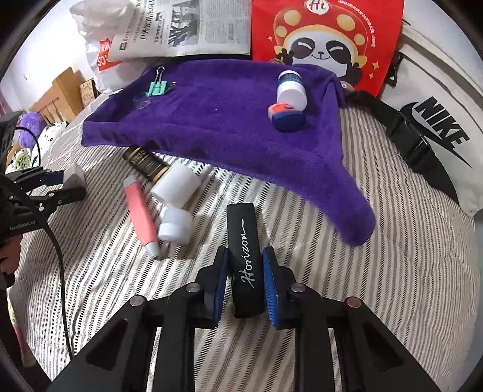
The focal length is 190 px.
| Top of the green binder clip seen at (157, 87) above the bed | 1.8 in |
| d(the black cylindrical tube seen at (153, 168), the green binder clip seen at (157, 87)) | 7.7 in |
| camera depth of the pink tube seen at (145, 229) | 5.0 in |
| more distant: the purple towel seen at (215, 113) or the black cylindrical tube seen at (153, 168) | the purple towel |
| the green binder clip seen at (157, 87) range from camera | 9.6 in |
